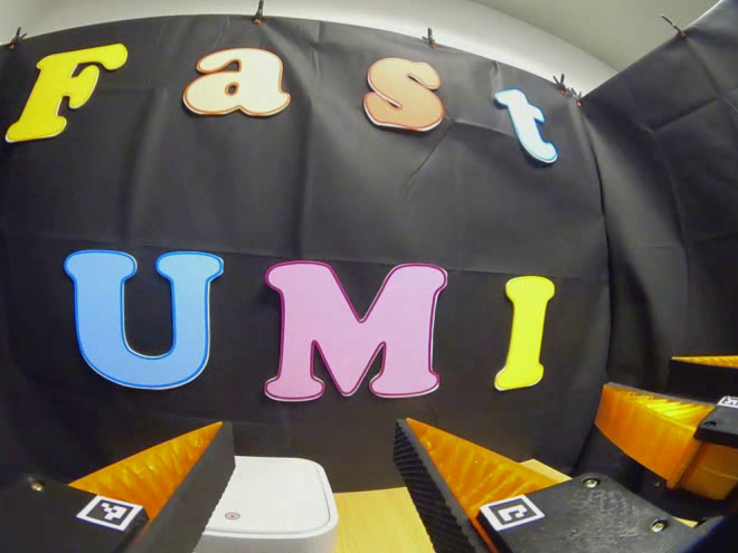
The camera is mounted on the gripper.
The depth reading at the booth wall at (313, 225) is 69 cm.
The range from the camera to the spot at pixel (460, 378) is 75 cm.
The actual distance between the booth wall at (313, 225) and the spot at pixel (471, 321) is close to 41 cm.
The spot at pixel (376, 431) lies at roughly 71 cm from the camera.
